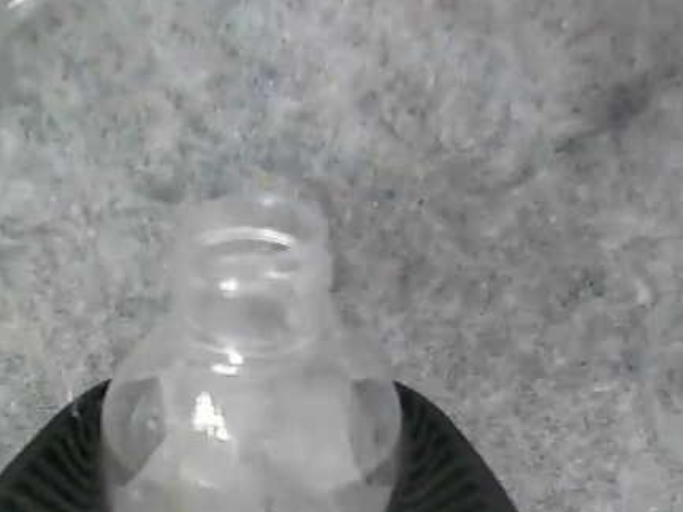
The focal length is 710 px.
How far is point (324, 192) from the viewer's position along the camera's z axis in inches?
5.97

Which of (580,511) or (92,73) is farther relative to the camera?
(580,511)

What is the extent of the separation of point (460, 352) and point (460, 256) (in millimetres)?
22

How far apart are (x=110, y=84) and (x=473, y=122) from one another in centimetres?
7.6

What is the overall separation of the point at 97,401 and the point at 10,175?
0.182 feet

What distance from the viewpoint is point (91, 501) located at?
0.094 m

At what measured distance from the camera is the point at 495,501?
0.319 feet

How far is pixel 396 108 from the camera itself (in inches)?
5.98

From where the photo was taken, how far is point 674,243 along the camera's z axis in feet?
0.536

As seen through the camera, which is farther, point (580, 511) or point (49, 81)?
point (580, 511)

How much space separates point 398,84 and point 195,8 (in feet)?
0.144

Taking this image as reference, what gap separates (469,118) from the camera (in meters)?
0.155

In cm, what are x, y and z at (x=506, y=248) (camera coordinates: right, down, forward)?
(3.6, -0.2, 15.9)

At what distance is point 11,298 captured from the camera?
0.146m

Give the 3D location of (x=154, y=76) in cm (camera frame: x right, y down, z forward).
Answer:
(-3.8, -3.6, 14.3)

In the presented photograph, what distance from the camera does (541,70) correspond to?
0.156 metres
